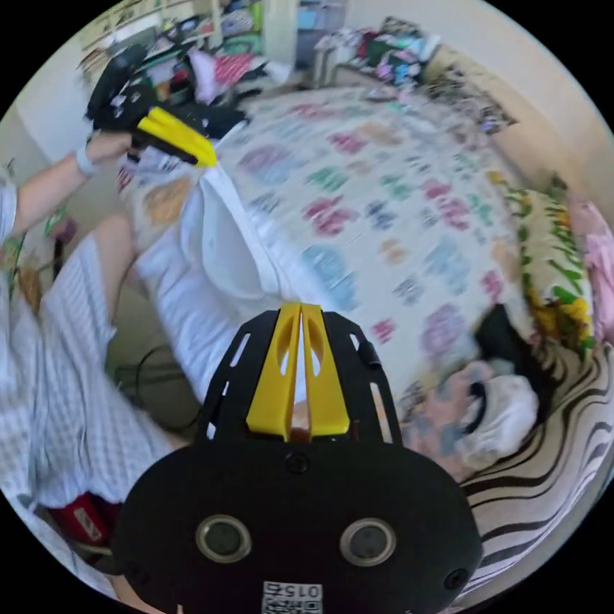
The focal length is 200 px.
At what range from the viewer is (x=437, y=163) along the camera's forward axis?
0.529 metres

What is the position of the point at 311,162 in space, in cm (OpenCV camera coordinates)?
(1.6, -39.1, 46.0)

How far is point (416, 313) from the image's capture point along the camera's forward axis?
1.265 feet

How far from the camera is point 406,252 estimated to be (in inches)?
16.35

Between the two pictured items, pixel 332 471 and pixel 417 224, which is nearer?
pixel 332 471

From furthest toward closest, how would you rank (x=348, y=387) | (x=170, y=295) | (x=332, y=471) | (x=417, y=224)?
(x=417, y=224) → (x=170, y=295) → (x=348, y=387) → (x=332, y=471)

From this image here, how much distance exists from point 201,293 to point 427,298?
1.567ft

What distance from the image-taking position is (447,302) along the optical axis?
1.315 feet

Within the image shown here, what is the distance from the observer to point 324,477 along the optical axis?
0.132ft

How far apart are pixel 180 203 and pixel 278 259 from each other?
1.044 feet

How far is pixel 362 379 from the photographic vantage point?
0.073 metres

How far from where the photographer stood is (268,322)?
100mm

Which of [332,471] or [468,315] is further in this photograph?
[468,315]

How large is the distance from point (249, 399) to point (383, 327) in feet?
1.159

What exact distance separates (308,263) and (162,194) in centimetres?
46.1

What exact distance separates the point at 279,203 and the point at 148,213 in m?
0.359

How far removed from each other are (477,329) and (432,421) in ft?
0.898

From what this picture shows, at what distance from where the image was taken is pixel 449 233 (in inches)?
17.53

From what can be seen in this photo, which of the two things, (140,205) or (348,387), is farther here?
(140,205)

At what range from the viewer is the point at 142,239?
1.256 ft

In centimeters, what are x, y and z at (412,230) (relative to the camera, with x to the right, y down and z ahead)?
(26.0, -18.8, 43.2)

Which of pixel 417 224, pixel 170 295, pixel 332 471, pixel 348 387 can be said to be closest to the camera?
pixel 332 471

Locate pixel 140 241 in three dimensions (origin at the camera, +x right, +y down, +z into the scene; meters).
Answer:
(-0.424, -0.169, 0.382)
